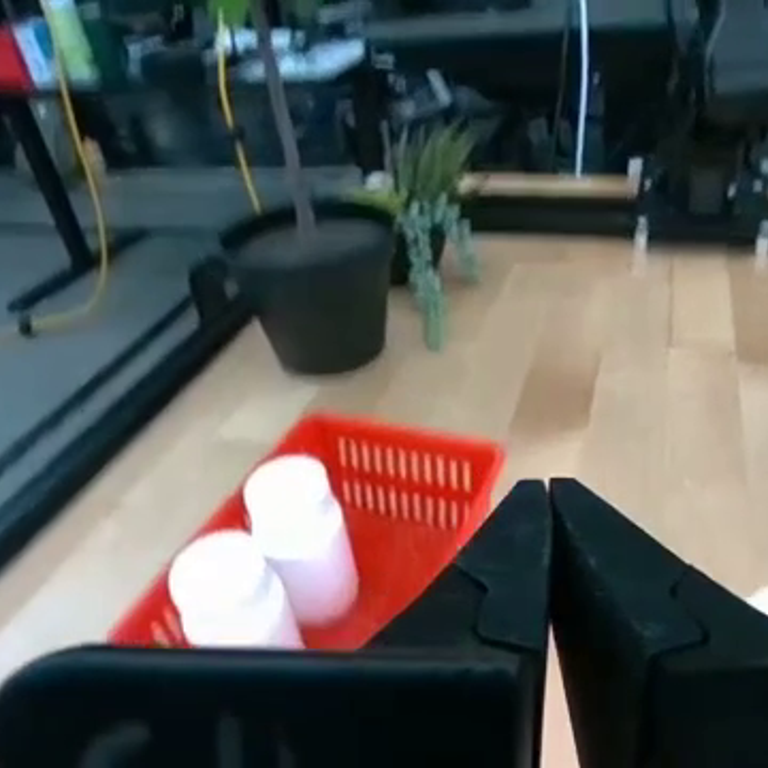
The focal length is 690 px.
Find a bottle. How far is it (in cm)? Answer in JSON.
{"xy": [293, 504], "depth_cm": 29.0}
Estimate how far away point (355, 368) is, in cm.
50.0
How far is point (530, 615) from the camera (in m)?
0.06
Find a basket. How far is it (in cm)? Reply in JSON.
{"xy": [410, 476], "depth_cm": 35.4}
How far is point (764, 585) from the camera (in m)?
0.33
